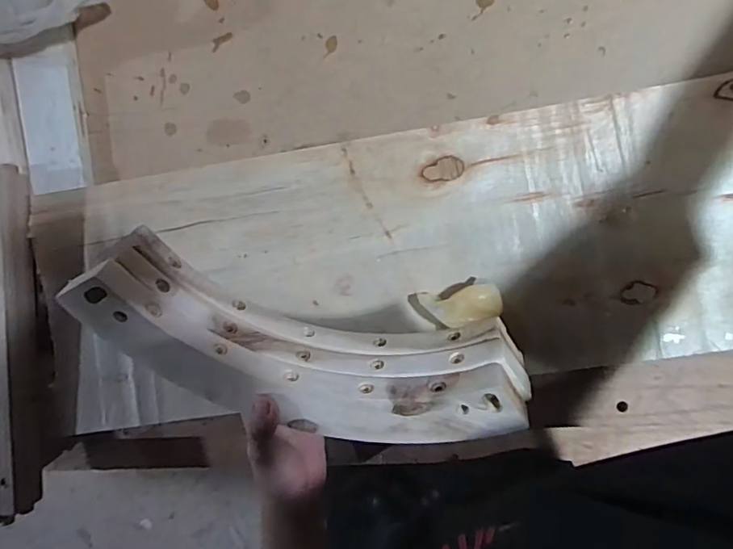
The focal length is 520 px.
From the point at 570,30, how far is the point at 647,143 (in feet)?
0.410

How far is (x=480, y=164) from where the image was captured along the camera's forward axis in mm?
486

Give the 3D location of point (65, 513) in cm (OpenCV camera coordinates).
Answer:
(-87.5, 69.6, 151.9)

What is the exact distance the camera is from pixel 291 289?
495 mm

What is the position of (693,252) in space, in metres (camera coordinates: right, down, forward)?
(0.287, -0.019, 0.458)

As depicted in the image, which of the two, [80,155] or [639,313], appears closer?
[639,313]

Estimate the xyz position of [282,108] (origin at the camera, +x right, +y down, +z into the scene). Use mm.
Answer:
(-83, -164, 516)

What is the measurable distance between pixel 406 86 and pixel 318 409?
0.321 meters

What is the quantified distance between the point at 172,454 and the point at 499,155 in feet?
1.502

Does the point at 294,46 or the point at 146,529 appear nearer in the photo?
the point at 294,46

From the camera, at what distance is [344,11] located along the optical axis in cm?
49.4

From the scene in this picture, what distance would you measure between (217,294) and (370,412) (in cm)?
13.2

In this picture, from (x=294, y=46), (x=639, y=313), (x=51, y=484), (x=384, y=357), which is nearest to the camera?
(x=384, y=357)

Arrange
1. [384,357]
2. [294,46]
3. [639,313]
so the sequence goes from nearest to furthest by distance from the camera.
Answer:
[384,357], [639,313], [294,46]

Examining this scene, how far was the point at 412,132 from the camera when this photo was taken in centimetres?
49.4

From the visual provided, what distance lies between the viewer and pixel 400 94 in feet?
1.651

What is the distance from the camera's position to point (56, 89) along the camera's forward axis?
520mm

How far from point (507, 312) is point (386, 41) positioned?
0.278 metres

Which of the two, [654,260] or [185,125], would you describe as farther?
[185,125]

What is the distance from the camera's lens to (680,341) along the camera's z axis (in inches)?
17.88

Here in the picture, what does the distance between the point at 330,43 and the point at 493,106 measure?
0.168m

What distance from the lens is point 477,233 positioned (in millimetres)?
481

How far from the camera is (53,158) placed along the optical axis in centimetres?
52.6
